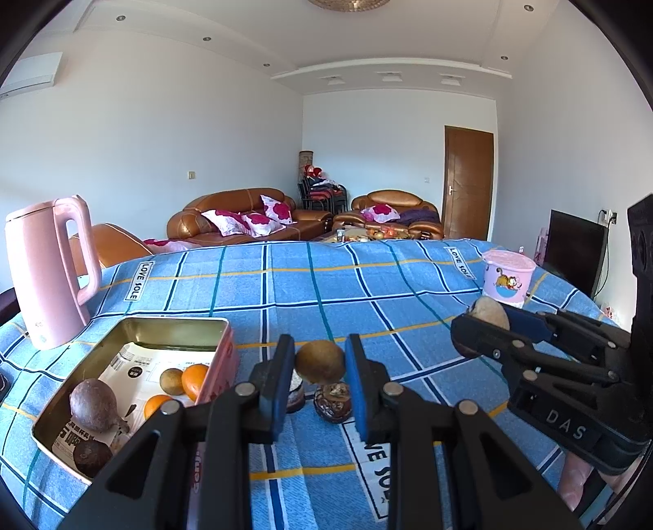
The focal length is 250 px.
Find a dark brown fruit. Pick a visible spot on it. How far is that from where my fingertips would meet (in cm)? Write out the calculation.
Where the fingertips would meet: pixel (319, 343), depth ≈ 13.1 cm
Dark brown fruit: pixel (318, 359), depth ≈ 11.7 cm
Forward = object depth - fingertip depth = 11.7 - 13.1 = -1.4 cm
Right of the fingertips ≈ 0.0 cm
Down from the fingertips ≈ 0.5 cm
Total distance = √(forward² + right² + down²) = √((-1.4)² + 0.0² + 0.5²) = 1.5 cm
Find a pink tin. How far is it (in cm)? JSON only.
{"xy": [509, 271], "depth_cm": 31.1}
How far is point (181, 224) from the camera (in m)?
2.136
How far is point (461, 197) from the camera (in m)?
3.551
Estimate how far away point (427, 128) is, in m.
3.343
